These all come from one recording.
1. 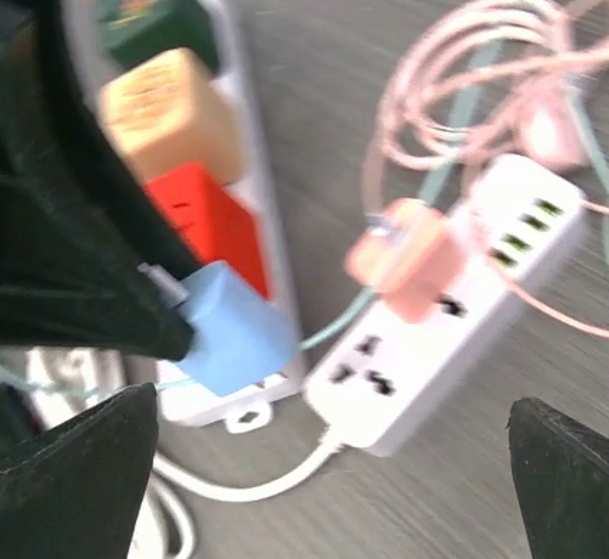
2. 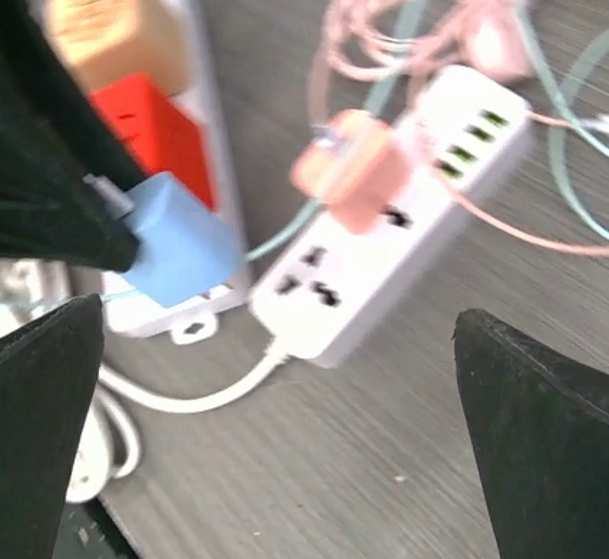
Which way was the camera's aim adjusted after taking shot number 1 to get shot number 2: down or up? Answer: Down.
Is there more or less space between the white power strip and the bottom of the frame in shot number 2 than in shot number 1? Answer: More.
